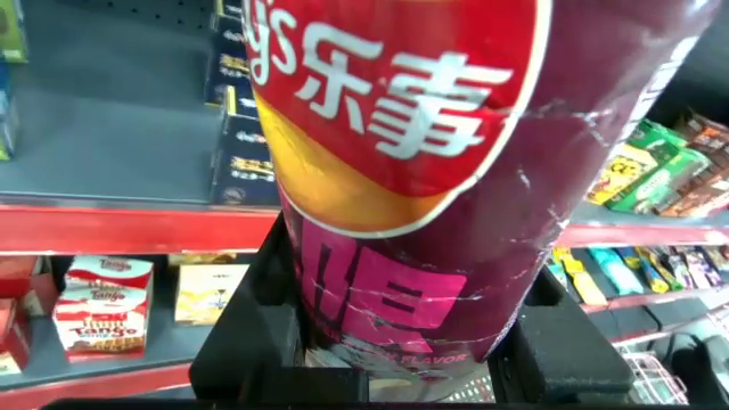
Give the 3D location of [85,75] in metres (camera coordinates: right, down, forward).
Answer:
(-0.278, -0.126, 0.381)

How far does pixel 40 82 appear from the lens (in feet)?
1.161

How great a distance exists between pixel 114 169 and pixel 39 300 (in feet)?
1.198

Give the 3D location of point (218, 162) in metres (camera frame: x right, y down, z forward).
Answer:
(-0.117, -0.032, 0.309)

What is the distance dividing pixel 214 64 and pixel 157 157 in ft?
0.383

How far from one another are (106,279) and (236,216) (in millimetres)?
300

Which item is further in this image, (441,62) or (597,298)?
(597,298)

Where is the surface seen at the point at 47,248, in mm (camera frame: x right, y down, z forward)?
(-247, 38, 297)

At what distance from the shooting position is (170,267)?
64.1cm

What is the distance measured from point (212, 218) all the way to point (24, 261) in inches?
14.33

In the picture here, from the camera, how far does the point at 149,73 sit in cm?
42.0

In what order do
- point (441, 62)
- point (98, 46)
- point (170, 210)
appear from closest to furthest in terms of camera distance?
point (441, 62) → point (170, 210) → point (98, 46)

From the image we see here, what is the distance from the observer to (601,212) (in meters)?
0.631

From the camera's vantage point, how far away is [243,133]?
0.961 ft

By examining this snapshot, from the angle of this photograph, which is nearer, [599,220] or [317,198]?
[317,198]

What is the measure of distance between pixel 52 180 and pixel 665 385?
178.4cm

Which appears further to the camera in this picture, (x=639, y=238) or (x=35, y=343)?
(x=639, y=238)

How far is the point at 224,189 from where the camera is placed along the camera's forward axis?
1.086ft

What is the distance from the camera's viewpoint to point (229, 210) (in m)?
0.343

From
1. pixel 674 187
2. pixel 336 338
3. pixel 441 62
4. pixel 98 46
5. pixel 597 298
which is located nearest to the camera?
pixel 441 62

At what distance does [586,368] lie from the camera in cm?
7.2

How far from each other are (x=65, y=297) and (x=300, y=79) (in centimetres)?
58.6

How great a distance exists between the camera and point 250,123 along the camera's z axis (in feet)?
0.942
